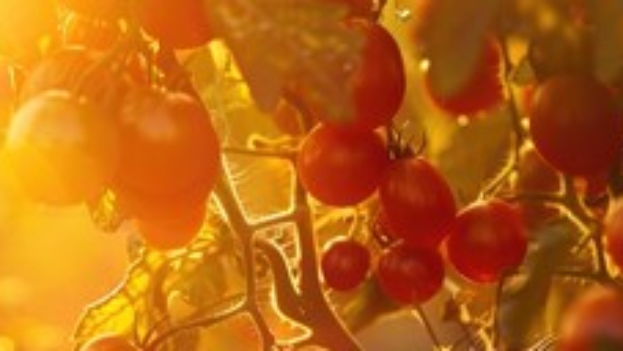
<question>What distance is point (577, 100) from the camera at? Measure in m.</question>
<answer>0.690 m</answer>
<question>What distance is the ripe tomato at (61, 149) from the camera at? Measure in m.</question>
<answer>0.670 m</answer>
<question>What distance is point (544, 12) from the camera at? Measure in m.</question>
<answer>0.664 m</answer>
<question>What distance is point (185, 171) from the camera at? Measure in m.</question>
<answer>0.693 m</answer>
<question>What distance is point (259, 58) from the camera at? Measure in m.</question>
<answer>0.652 m</answer>
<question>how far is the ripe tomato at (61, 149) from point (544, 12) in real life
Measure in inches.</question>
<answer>5.0 in</answer>
